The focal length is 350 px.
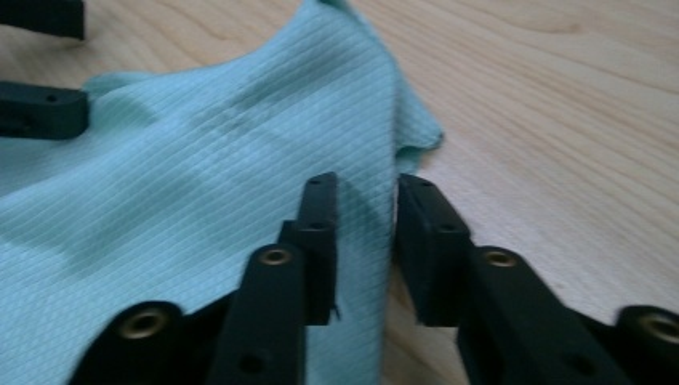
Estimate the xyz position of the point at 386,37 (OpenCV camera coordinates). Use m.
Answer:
(0.021, -0.067, 0.151)

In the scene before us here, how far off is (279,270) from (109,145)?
11.7 centimetres

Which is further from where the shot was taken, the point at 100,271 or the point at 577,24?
the point at 577,24

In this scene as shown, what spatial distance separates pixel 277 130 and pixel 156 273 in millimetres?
55

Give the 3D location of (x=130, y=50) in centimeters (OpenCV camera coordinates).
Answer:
(-10.1, -6.8, 16.7)

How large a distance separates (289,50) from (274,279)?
0.075m

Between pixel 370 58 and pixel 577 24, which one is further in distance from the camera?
pixel 577 24

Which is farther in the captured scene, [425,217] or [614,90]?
[614,90]

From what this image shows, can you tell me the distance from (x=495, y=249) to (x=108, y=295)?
0.105m

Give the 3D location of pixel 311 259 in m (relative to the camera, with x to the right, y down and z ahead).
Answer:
(-0.006, 0.014, 0.073)

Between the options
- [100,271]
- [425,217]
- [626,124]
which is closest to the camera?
[425,217]

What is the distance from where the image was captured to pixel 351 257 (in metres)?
0.094

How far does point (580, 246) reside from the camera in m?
0.108

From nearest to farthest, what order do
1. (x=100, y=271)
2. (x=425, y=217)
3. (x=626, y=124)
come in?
(x=425, y=217)
(x=100, y=271)
(x=626, y=124)

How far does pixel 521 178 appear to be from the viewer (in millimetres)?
119

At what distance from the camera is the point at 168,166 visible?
0.103 m

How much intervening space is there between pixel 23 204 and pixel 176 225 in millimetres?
50

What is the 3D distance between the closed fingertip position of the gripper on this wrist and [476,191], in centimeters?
3.9

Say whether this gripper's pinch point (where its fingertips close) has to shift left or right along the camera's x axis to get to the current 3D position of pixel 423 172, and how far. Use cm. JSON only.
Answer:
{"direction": "right", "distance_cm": 2.1}

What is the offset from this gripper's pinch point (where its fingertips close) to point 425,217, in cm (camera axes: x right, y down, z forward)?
(1.0, -0.1, -3.5)

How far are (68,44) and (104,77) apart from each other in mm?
45

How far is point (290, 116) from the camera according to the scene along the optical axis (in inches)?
4.36

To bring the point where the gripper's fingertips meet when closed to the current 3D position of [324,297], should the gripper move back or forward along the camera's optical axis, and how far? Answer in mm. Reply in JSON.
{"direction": "back", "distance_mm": 37}

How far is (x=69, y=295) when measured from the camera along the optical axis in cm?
10.1

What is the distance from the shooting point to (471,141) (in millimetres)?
127

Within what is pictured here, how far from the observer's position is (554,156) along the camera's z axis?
0.397ft

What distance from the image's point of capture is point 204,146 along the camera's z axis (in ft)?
0.344
